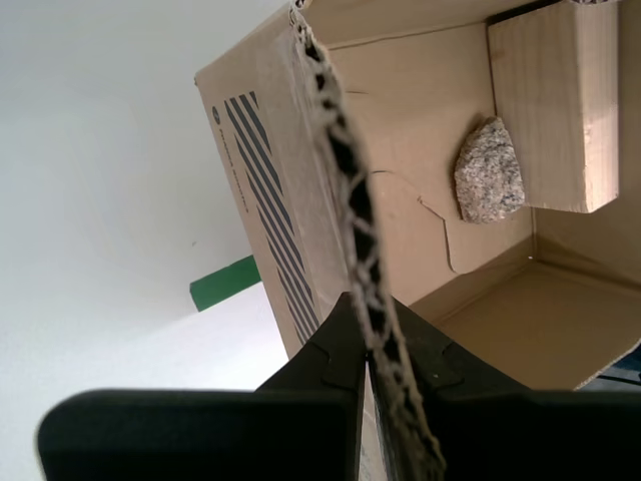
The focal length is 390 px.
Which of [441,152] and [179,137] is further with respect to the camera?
[441,152]

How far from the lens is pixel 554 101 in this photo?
236mm

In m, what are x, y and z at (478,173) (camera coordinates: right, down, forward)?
(0.096, -0.046, 0.253)

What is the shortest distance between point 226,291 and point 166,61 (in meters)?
0.112

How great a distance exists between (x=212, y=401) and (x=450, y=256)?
0.874 ft

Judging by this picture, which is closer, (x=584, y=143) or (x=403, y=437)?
(x=403, y=437)

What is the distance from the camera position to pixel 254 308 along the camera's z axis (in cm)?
22.1

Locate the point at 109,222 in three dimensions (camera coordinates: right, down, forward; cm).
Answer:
(-9.6, -1.0, 17.2)

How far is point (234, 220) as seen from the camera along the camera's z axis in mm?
203

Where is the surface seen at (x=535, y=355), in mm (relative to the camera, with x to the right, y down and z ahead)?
(128, 67, 242)

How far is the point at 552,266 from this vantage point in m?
0.322

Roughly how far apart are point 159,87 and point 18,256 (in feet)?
0.296

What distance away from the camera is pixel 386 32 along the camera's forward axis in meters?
0.210

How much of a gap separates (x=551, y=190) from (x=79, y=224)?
0.270 m

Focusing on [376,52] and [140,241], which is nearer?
[140,241]

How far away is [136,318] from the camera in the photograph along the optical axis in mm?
188

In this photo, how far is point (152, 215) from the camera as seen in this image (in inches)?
7.13

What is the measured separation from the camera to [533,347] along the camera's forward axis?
0.816 feet

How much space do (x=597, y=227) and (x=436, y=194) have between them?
12.4cm

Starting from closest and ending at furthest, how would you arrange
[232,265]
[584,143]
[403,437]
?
[403,437]
[232,265]
[584,143]

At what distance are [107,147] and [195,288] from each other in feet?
0.251

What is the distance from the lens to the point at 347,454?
37 mm

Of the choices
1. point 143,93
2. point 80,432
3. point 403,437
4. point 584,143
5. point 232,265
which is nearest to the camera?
point 80,432
